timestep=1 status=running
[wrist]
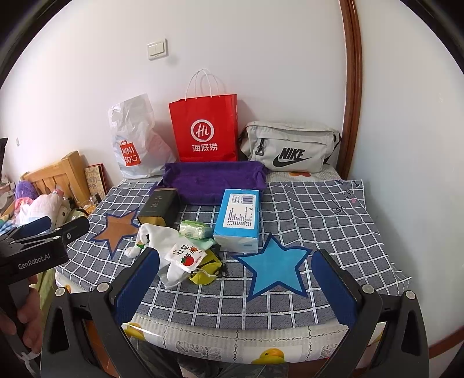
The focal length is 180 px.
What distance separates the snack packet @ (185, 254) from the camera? ~30.0 cm.
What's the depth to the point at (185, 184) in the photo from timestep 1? ~59.6 cm.
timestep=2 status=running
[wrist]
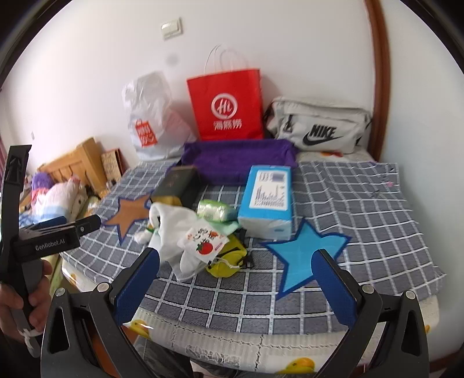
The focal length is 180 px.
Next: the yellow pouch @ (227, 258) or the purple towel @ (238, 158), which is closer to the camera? The yellow pouch.
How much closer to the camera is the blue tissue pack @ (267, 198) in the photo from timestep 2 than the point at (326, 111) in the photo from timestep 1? 32.3 cm.
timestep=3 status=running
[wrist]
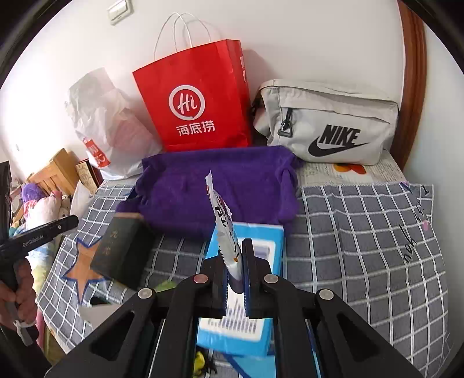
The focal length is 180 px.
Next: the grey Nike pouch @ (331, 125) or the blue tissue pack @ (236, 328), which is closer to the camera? The blue tissue pack.
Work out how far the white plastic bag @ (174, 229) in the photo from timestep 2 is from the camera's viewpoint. ~27.3 cm.
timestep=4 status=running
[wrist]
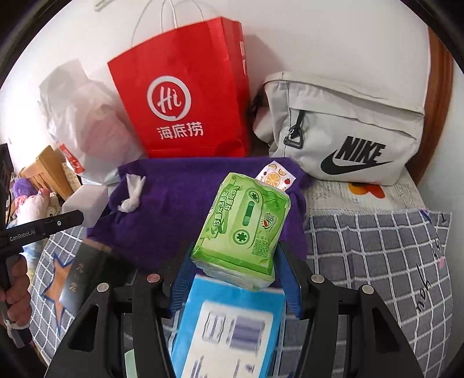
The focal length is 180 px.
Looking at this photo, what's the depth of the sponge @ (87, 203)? ~16.9 cm.
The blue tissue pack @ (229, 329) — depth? ~12.2 cm.
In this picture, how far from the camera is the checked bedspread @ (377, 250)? ~19.5 cm.
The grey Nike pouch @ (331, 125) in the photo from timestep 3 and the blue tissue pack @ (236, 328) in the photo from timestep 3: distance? ~36.7 cm.
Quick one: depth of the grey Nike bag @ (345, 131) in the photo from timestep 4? ~22.3 cm.
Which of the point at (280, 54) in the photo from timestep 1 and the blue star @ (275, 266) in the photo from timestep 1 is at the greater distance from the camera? The point at (280, 54) in the photo from timestep 1.
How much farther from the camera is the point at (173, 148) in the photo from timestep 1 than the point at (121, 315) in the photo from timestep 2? 69.2 cm.
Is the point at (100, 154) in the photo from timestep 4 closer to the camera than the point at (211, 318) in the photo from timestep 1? No.
